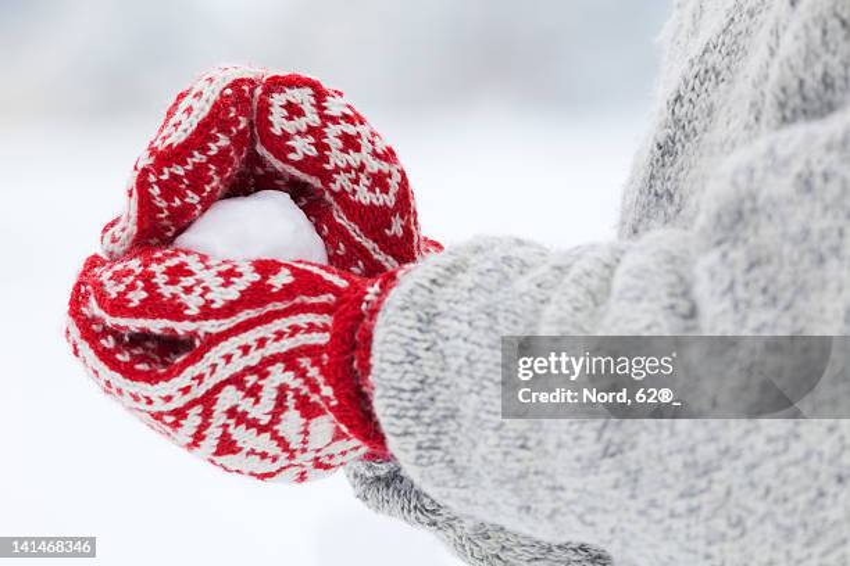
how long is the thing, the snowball Roughly 7.6 centimeters
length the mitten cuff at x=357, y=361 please Roughly 7.5 centimeters
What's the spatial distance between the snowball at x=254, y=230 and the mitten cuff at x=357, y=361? Roughly 11.6 centimeters
